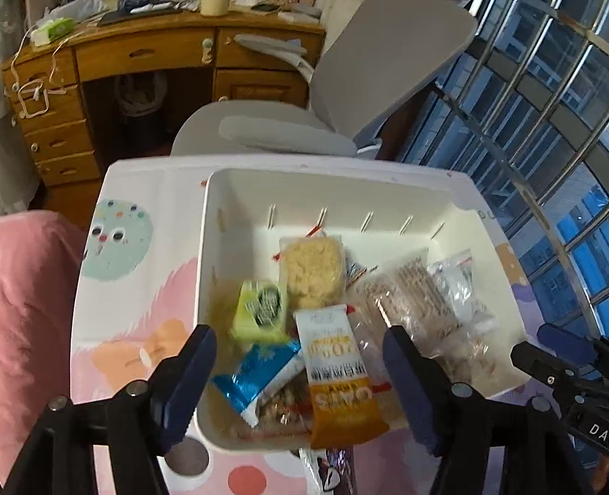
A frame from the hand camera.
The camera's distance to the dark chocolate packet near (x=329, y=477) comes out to 196mm.
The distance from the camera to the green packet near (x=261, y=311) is 228mm.
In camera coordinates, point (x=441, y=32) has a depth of 397mm.
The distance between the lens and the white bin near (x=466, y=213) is 340mm.
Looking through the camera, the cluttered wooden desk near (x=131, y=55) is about 673mm away.
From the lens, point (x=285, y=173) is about 289mm away.
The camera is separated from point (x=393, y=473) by 218mm.
